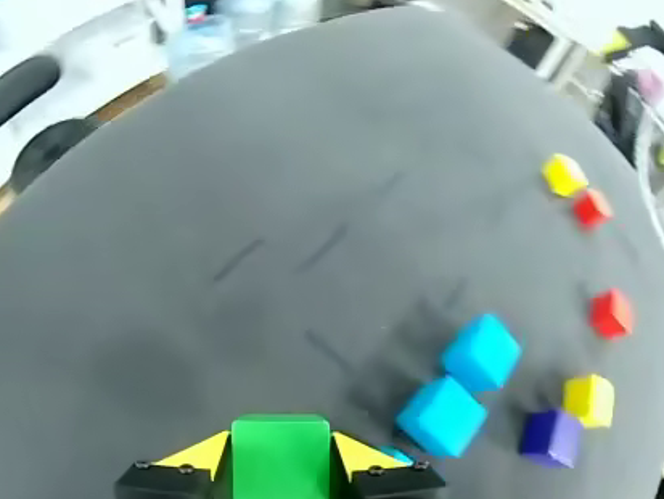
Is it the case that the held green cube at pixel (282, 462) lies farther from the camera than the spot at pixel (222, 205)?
nope
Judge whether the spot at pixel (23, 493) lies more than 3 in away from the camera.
yep
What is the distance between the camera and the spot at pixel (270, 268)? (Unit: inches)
7.7 in
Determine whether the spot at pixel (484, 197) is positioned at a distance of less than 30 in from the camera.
yep
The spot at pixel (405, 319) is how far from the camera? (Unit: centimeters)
19.8 cm
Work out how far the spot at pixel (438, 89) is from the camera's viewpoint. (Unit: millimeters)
341 mm
